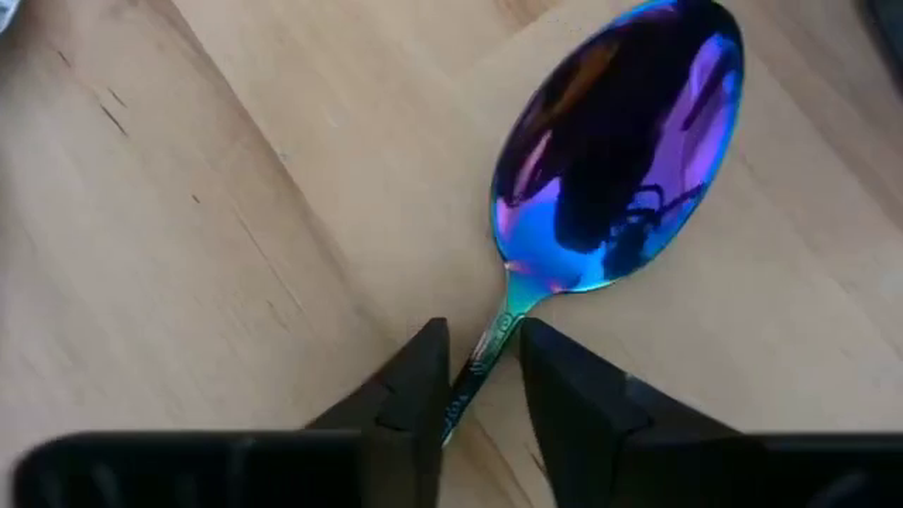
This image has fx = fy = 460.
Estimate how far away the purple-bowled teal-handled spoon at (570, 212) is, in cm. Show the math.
True span ≈ 3.6 cm
Endpoints: (500, 157), (639, 268)
Span in pixels = √((639 - 500)² + (268 - 157)²) = 178 px
Distance from the camera = focal length · true span / span in pixels = 460 · 3.6 / 178 = 9.3 cm
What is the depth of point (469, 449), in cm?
10.3
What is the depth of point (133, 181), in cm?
11.4
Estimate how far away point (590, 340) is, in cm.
10.3
